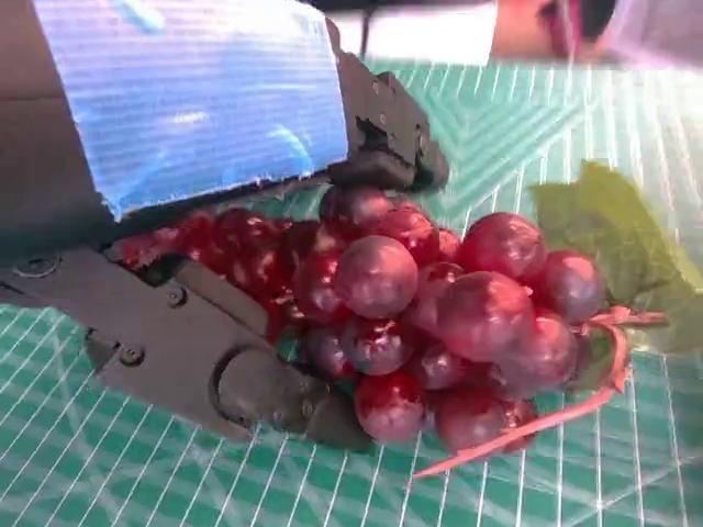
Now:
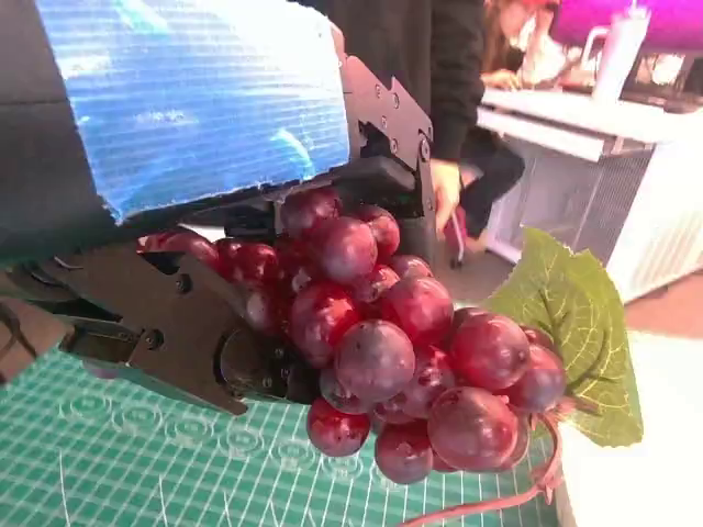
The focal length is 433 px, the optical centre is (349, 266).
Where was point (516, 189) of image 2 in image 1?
out of view
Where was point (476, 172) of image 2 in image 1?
out of view
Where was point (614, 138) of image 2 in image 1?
out of view
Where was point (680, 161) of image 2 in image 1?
out of view
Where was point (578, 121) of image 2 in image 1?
out of view
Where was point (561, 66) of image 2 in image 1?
out of view
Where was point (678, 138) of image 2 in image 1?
out of view
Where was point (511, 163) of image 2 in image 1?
out of view
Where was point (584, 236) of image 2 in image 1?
out of view
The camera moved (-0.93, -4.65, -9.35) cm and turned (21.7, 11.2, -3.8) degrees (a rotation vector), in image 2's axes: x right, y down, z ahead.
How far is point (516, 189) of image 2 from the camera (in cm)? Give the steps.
Match in image 1: out of view, so can't triangulate
Depth ≈ 234.7 cm
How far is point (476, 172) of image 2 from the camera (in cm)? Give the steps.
Match in image 1: out of view, so can't triangulate
Depth ≈ 228.3 cm
